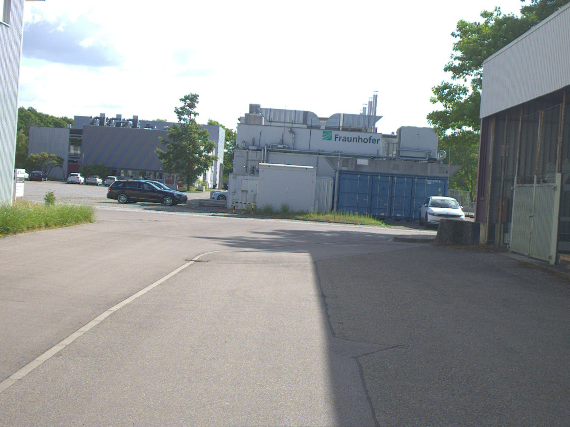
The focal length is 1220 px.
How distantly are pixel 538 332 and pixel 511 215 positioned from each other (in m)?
21.0

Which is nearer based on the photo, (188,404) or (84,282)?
(188,404)

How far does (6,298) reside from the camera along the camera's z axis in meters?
14.7

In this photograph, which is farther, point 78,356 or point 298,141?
point 298,141

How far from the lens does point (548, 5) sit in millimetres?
47582

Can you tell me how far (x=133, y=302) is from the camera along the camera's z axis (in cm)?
1553

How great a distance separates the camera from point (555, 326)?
14.8 metres

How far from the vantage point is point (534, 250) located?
30.8 m

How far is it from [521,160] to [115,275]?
20.7 meters

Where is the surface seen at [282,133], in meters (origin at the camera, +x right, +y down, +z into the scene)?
(-0.15, -4.73, 72.39)

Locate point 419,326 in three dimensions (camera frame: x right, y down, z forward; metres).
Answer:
(1.55, 1.30, 14.08)

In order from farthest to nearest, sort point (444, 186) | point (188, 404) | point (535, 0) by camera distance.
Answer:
point (444, 186)
point (535, 0)
point (188, 404)

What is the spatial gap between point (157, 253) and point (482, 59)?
21.8 m

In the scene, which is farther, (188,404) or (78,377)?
(78,377)

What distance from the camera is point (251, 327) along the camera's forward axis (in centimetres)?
1323

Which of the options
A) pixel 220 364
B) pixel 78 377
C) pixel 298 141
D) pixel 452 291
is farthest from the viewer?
pixel 298 141

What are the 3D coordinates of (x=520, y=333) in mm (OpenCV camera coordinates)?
(2673, 1351, 13814)

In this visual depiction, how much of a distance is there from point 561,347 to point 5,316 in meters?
5.87

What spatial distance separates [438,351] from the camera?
39.1ft

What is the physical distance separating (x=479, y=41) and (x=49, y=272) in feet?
99.0

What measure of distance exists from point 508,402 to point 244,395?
1992 millimetres

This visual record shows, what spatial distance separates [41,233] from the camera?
28.7 meters

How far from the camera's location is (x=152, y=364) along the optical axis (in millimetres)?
10411
